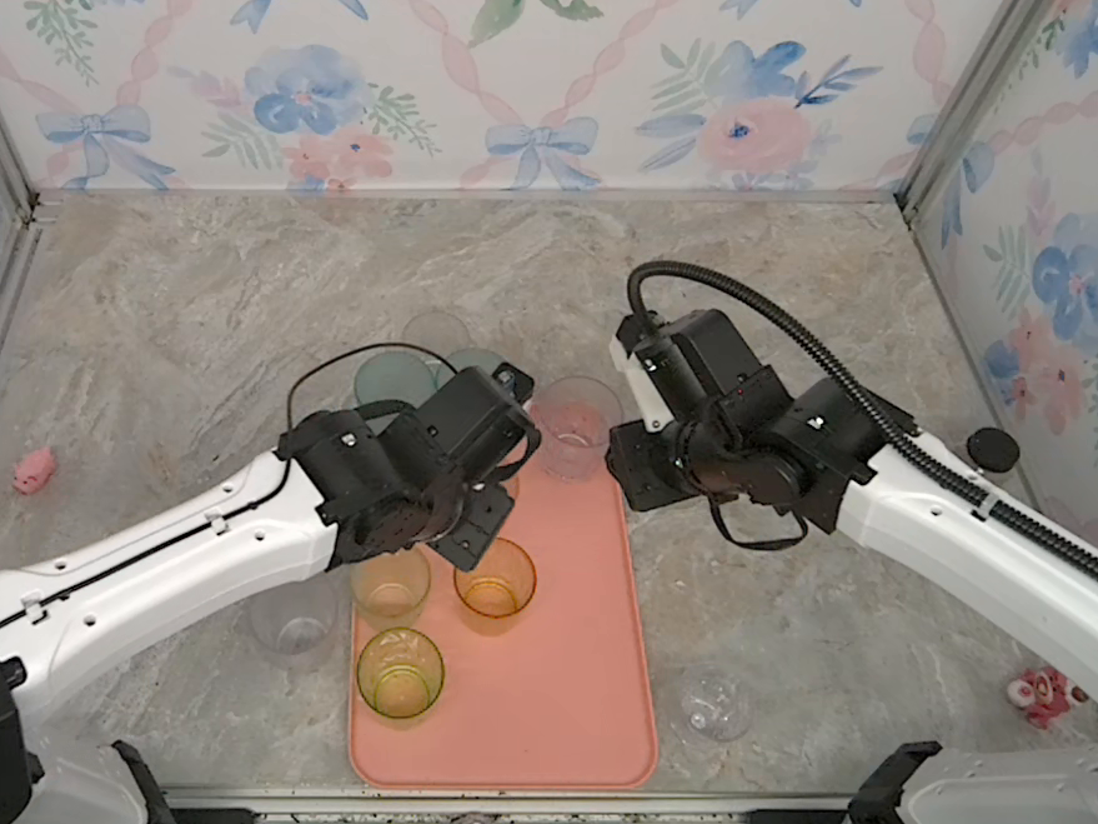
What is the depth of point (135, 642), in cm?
46.5
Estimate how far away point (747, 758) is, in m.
0.81
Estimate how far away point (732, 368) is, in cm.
61.2
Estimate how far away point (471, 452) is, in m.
0.60
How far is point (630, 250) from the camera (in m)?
1.20
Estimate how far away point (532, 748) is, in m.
0.81
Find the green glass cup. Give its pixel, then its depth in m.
(401, 673), 0.846 m
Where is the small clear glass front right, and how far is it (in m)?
(717, 707), 0.824 m
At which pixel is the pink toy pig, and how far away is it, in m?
(30, 474), 0.956 m
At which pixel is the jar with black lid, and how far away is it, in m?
(994, 449), 0.894 m
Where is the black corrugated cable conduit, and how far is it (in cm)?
(751, 304), 56.4 cm
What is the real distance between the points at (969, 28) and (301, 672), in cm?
103.2
